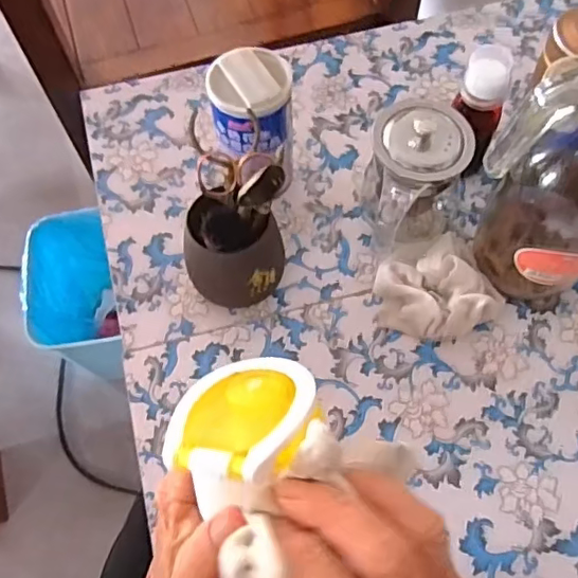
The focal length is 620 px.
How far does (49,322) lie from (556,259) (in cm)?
73.8

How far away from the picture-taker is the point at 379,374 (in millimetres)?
491

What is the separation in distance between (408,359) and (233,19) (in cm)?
58.5

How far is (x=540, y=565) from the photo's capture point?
1.400 feet

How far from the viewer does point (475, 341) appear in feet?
1.636

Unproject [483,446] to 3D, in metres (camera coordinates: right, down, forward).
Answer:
(0.146, 0.118, 0.463)

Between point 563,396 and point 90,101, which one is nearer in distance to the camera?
point 563,396

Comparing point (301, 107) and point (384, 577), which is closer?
point (384, 577)

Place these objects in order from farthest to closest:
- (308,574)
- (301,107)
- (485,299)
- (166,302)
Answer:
(301,107), (166,302), (485,299), (308,574)

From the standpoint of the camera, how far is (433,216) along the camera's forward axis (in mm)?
540

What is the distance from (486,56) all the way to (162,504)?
0.396 m

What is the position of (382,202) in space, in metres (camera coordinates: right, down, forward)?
(0.070, -0.065, 0.462)

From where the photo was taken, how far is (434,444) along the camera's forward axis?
0.466 meters

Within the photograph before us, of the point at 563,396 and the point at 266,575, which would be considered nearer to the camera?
the point at 266,575

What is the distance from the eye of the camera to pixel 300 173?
577mm

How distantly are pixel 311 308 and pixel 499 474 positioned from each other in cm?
19.3

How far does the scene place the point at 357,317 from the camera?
513 millimetres

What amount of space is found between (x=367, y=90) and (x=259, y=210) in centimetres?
24.5

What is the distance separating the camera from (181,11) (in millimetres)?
866

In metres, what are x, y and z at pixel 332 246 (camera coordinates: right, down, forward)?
(0.039, -0.038, 0.544)

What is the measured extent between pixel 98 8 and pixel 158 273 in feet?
1.764

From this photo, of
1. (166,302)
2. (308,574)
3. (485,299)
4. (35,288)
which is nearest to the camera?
(308,574)

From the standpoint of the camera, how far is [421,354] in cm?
49.7
